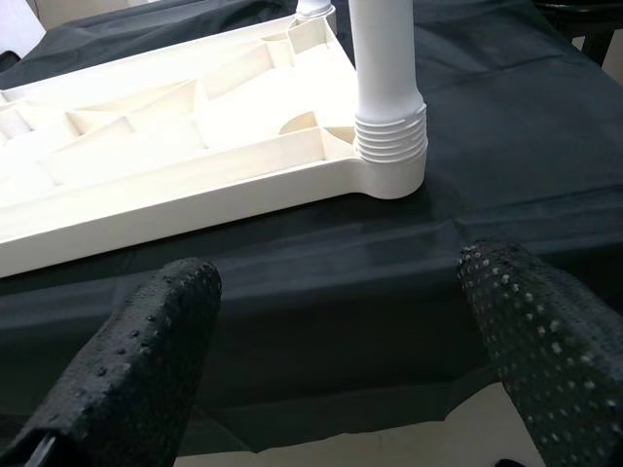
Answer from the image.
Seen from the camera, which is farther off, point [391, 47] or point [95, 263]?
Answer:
point [95, 263]
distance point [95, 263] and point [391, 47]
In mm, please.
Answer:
284
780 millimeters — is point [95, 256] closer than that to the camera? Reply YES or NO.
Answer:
YES
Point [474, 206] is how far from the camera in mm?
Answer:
302
